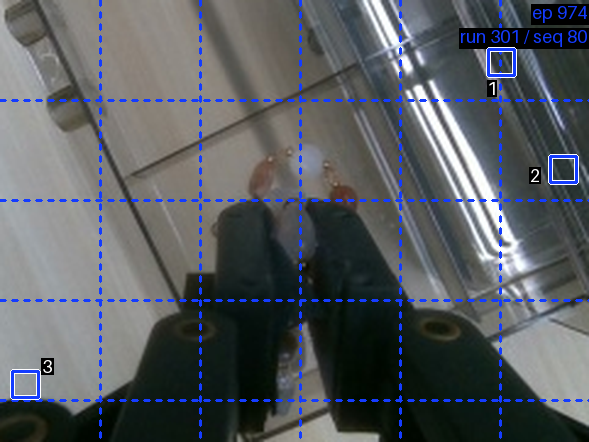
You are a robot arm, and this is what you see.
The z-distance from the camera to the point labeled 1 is 12.1 cm.
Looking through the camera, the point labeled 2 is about 12.4 cm away.
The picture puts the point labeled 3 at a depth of 21.3 cm.
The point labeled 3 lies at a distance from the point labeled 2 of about 21.0 cm.
